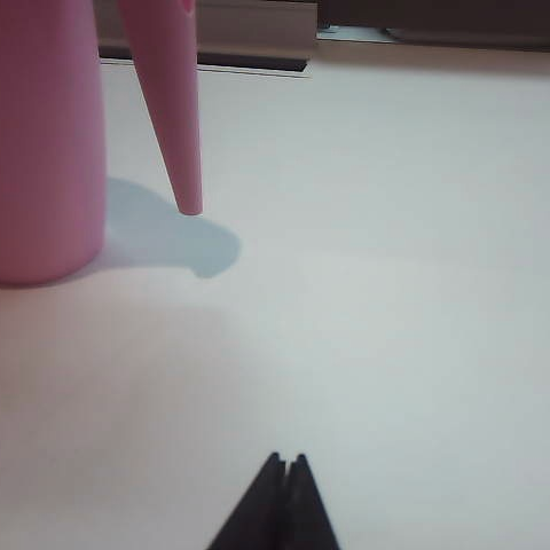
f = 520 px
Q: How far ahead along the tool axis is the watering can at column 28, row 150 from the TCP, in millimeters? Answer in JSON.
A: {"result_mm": 188}
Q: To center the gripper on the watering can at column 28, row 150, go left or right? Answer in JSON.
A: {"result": "left"}
